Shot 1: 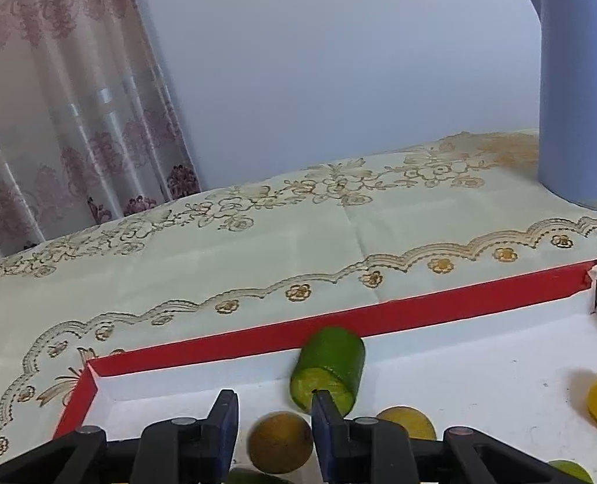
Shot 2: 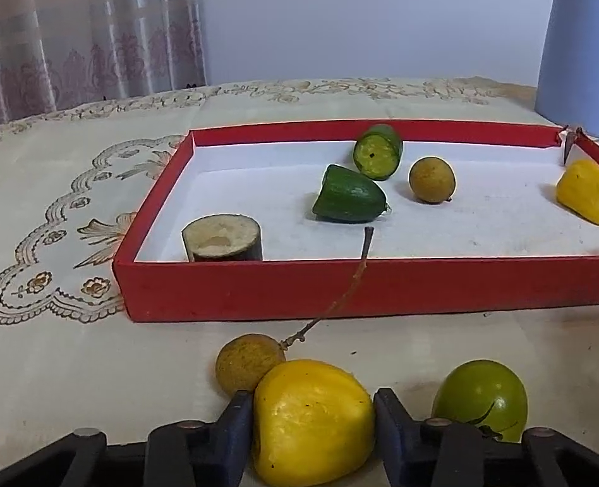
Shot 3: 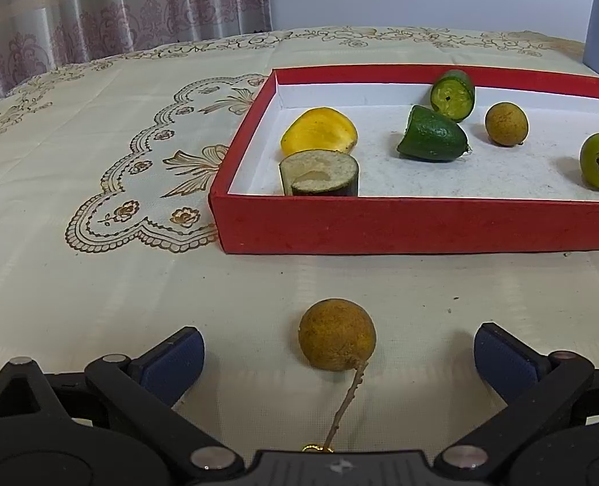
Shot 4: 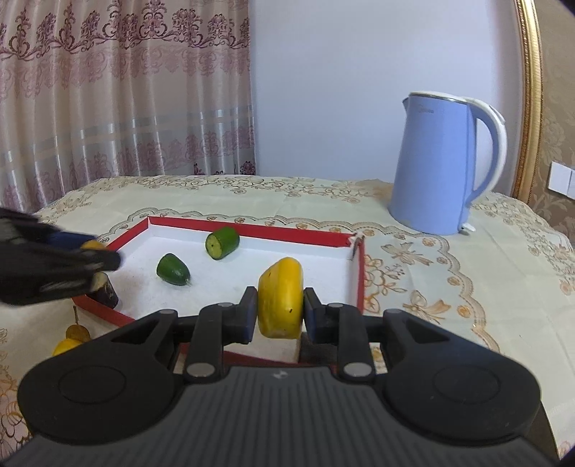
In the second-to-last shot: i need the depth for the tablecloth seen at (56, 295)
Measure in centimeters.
Close to 19.3cm.
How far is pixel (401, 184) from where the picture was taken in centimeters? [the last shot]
It's roughly 42.9cm from the lens.
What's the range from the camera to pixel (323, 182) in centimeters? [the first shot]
It's roughly 49.0cm from the lens.
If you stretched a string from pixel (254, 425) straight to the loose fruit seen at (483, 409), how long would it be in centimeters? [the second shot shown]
Looks like 7.0cm.
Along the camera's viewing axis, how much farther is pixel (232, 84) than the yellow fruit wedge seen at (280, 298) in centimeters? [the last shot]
Pixel (232, 84) is farther by 109.4cm.
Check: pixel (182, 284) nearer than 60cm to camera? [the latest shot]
Yep.
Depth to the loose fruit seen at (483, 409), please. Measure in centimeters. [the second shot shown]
Approximately 13.1cm.
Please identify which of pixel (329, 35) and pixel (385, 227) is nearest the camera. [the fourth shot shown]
That would be pixel (385, 227).
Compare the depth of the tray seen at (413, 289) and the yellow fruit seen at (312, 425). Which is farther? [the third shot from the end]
The more distant is the tray.
